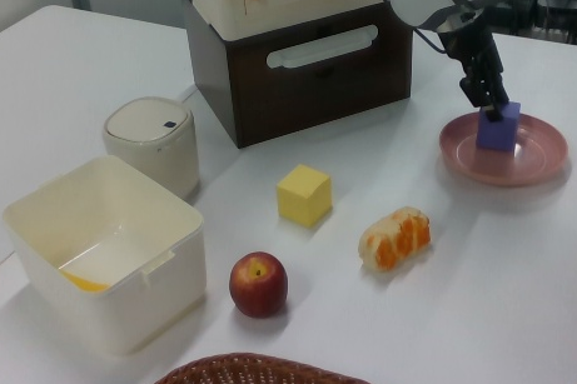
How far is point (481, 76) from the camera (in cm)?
120.1
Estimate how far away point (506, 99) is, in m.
1.267
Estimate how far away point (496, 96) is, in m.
1.272
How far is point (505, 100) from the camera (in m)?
1.269
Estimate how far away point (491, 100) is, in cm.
120.9
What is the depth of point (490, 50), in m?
1.259
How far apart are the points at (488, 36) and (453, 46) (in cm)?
5.6
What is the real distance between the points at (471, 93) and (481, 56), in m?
0.066
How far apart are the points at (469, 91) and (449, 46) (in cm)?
7.7
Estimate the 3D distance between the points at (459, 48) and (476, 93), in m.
0.074
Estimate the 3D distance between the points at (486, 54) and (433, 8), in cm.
25.5
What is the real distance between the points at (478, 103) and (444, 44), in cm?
10.7
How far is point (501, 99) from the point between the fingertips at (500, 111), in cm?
2.6
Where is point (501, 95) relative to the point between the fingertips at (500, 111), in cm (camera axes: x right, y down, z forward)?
0.5, -2.7, 1.0
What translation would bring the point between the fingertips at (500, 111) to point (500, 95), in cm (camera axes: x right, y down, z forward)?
0.3, -2.7, 1.1
